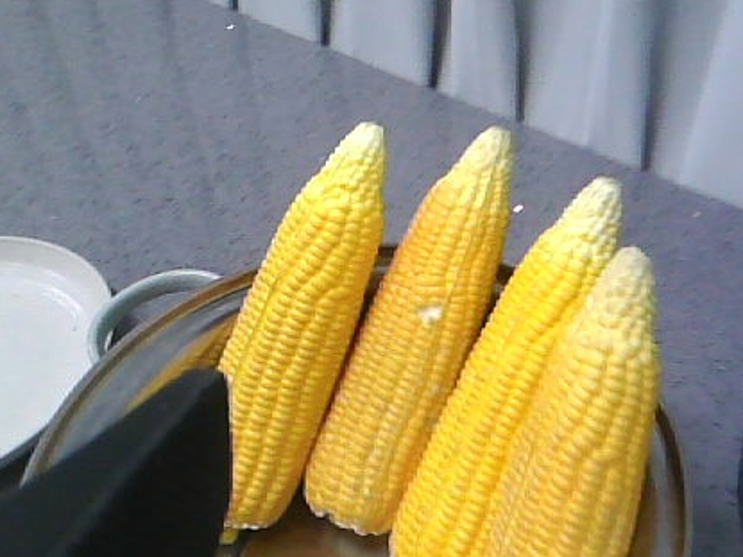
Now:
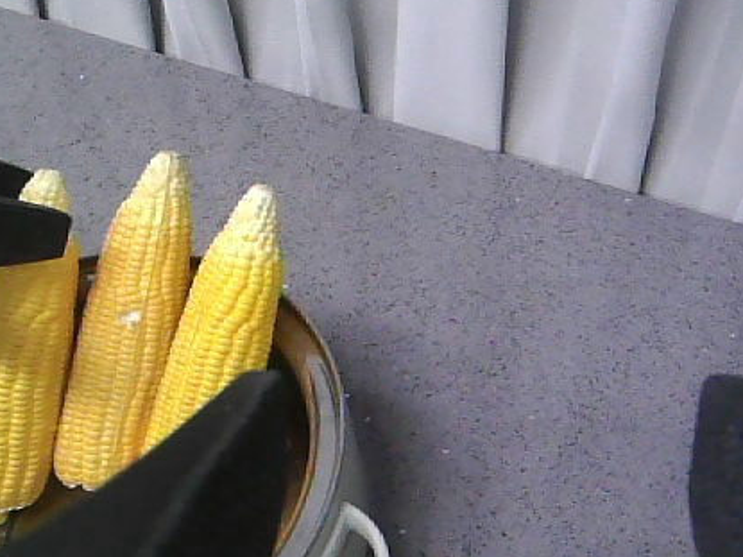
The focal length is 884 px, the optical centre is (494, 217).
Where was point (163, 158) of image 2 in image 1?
[492, 134]
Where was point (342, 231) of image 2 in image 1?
hidden
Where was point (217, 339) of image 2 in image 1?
[531, 356]
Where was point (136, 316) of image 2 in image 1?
[436, 312]
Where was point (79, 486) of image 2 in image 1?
[328, 515]
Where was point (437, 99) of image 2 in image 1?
[741, 160]
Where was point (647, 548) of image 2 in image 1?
out of view
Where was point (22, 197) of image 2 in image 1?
[339, 151]
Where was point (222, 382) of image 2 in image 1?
[529, 412]
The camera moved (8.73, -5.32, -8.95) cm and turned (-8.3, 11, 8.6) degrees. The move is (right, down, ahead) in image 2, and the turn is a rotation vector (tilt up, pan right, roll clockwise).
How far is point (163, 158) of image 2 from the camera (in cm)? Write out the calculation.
Match in image 1: (492, 134)
Lens distortion: small
Without the rotation = (492, 134) rotated by (8.3, -11, -8.6) degrees = (295, 13)
Shift in y = 13 - 158 = -145 px
Pixels from centre = 13 - 217 = -204 px
Depth = (focal length * move down - pixels from centre * move ahead) / shift = (884 * (-5.32) - (-204) * (-8.95)) / (-145) = (-4702.88 - 1825.8) / (-145) = -6528.68 / (-145) = 45.0 cm
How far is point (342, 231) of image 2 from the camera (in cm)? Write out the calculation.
Match in image 1: hidden, so can't triangulate
Depth by eye: about 68.9 cm
